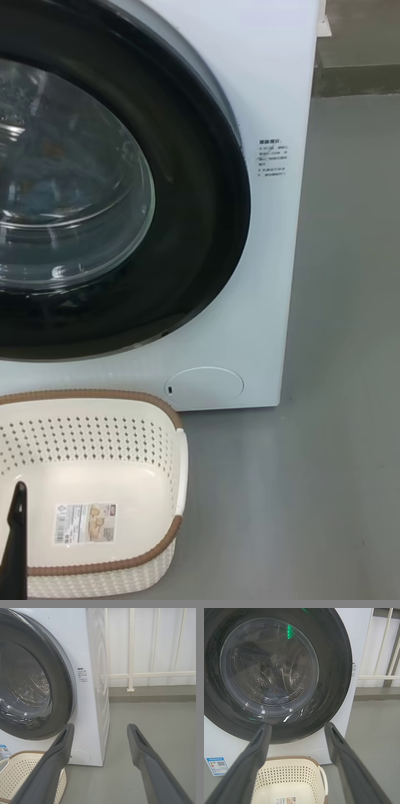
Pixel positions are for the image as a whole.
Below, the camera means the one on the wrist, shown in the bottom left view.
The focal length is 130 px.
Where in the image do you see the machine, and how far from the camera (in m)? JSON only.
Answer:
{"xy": [96, 689], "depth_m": 0.478}

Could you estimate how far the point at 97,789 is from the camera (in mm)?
549

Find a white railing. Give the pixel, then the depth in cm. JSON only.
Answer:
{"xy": [183, 674], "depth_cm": 113.3}

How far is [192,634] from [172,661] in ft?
0.778

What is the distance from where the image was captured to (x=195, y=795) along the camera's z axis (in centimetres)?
48.6

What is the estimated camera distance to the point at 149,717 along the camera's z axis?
998 millimetres

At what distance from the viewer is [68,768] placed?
0.649 m

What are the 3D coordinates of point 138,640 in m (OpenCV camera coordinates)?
(0.337, -0.543, 1.096)

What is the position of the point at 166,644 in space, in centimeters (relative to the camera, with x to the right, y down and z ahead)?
(56.1, -49.8, 108.0)

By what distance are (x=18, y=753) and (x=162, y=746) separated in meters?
0.723

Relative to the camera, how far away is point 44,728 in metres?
0.509

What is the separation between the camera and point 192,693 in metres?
1.133

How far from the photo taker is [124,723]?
951 mm

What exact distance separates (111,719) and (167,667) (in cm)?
68.2

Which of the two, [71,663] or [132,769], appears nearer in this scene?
[71,663]

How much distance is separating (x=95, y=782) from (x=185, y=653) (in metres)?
1.176

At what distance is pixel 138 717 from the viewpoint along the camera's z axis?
3.294 ft

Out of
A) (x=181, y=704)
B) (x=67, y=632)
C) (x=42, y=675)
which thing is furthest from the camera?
(x=181, y=704)
